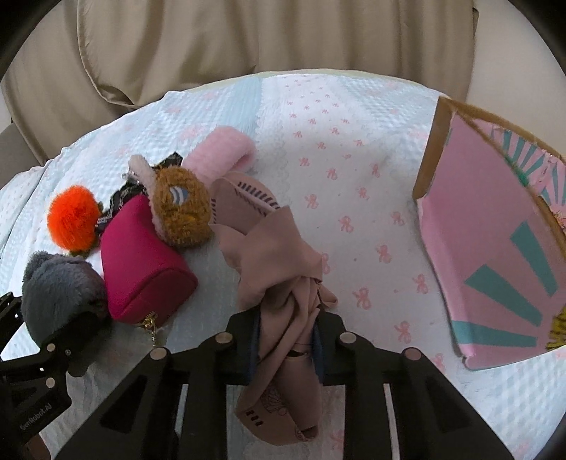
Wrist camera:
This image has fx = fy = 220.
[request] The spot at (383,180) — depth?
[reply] 17.6 cm
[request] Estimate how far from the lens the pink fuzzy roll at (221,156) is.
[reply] 17.5 cm
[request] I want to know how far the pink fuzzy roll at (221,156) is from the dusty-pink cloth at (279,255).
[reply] 13.0 cm
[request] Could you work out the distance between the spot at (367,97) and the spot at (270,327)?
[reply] 38.8 cm
